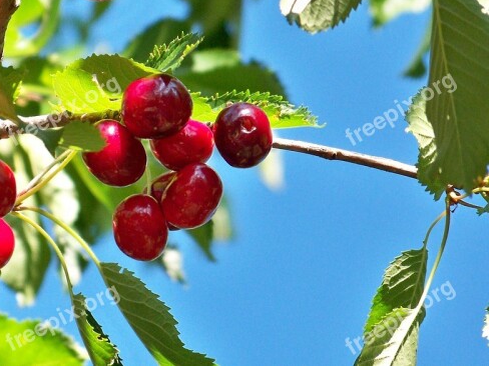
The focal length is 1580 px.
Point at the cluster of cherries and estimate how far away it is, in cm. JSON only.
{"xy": [177, 154], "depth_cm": 51.6}
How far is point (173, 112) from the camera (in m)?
0.486
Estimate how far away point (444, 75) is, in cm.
49.8
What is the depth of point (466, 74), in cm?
49.9
